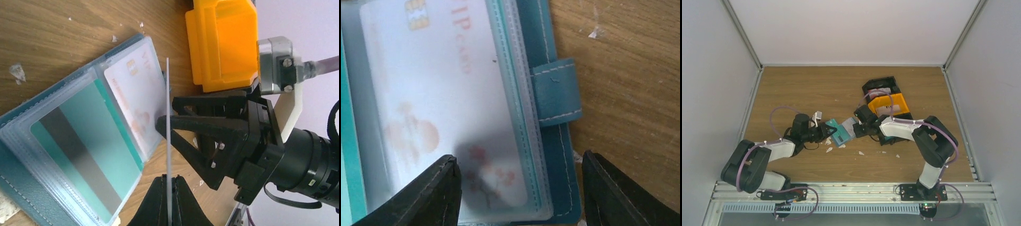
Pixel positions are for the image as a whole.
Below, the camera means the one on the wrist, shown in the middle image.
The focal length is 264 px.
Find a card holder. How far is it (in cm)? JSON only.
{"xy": [555, 91], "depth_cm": 9.4}
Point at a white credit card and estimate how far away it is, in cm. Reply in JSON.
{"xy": [439, 84], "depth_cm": 9.6}
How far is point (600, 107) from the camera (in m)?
0.10
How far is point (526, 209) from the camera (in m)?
0.09
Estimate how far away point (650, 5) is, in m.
0.10
